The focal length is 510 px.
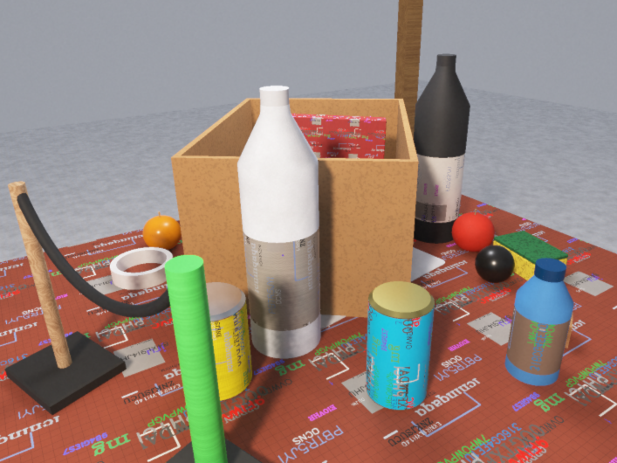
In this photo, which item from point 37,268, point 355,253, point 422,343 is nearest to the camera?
point 422,343

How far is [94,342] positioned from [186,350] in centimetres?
30.8

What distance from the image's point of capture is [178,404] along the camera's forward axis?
55.6 centimetres

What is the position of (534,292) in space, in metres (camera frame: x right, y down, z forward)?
(0.239, 0.064, 0.534)

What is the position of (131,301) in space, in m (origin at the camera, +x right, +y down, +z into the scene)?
(-0.255, 0.101, 0.743)

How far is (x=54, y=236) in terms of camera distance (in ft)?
8.07

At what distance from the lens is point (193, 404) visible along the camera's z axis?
1.342ft

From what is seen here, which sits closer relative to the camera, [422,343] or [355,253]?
[422,343]

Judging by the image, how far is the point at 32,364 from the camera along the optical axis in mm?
599

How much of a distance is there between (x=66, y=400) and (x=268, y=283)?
246 millimetres

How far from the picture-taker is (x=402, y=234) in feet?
2.08

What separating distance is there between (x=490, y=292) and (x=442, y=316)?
0.337ft

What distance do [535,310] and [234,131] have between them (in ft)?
1.85

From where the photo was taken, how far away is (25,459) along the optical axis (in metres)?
0.49

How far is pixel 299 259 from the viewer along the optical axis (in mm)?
566

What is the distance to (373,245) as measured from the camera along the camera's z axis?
2.115ft

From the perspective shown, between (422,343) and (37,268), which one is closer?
(422,343)

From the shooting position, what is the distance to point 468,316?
0.69 m

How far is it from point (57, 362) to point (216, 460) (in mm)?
263

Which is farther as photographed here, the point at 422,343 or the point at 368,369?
the point at 368,369

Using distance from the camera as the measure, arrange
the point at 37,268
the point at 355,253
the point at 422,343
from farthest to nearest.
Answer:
the point at 355,253
the point at 37,268
the point at 422,343

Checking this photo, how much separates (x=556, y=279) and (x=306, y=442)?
0.30 meters

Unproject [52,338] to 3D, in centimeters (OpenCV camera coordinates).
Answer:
(-28.3, 11.8, 57.4)
